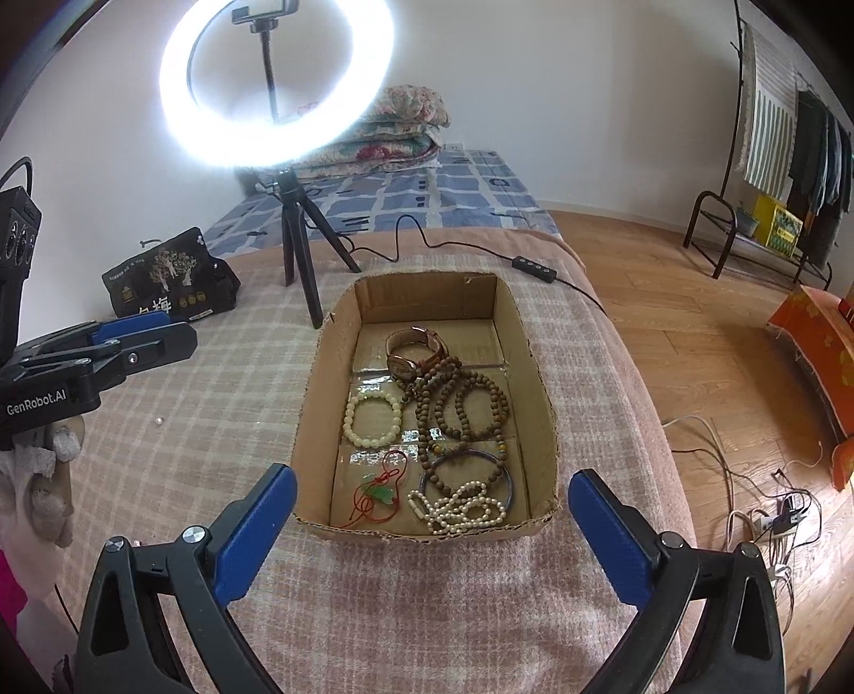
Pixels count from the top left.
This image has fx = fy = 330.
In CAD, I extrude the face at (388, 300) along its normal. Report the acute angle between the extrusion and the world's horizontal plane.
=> 8 degrees
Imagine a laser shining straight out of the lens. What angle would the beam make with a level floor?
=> 43 degrees
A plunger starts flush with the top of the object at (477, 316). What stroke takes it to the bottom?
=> 0.06 m
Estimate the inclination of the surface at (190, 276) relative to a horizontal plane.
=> 78 degrees
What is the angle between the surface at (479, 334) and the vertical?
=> 90 degrees
